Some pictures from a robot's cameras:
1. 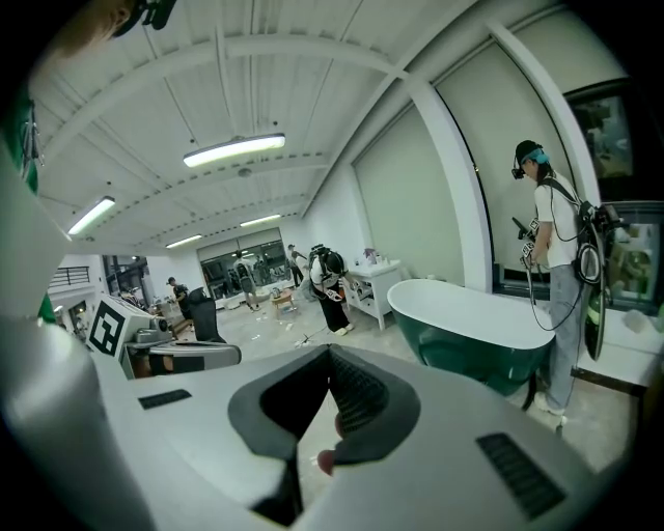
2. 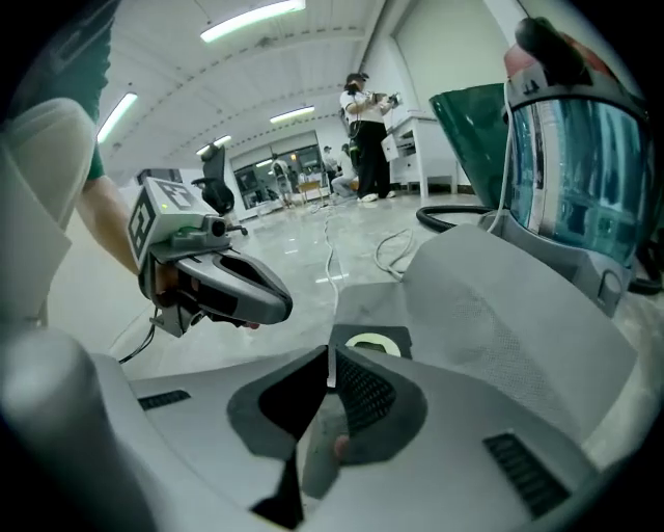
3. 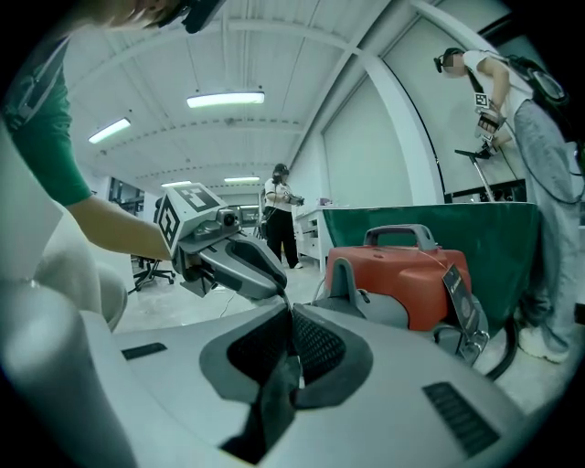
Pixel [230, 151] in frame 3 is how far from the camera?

From where the picture was taken, pixel [230, 151] in frame 3 is about 3.2 m away.

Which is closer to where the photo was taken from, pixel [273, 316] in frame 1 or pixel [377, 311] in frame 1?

Of pixel [273, 316] in frame 1 and pixel [377, 311] in frame 1, the camera is closer to pixel [377, 311] in frame 1.

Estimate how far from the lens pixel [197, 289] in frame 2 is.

Pixel [197, 289] in frame 2 has a depth from the camera of 0.1 m.

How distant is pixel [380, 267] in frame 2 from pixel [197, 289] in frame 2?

Pixel [197, 289] in frame 2 and pixel [380, 267] in frame 2 sit about 0.3 m from each other.

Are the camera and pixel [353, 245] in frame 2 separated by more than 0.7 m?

no

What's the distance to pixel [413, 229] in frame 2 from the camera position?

The distance from the camera to pixel [413, 229] in frame 2 is 0.5 m.

